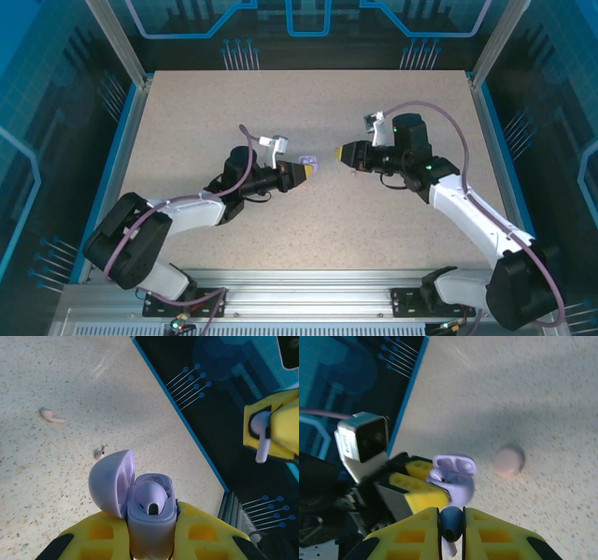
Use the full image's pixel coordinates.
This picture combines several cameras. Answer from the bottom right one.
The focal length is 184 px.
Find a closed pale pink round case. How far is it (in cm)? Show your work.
Pixel: (509, 460)
Edges: (494, 462), (523, 462)
Size in the image = 523 - 494 = 29 px
Physical size: about 4.5 cm
Depth = focal length * physical size / size in the image = 184 * 4.5 / 29 = 28.6 cm
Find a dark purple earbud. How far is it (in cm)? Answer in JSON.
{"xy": [451, 522], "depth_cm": 8.1}
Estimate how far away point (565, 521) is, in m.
0.23
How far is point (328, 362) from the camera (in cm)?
60.5
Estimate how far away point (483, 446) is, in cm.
36.3
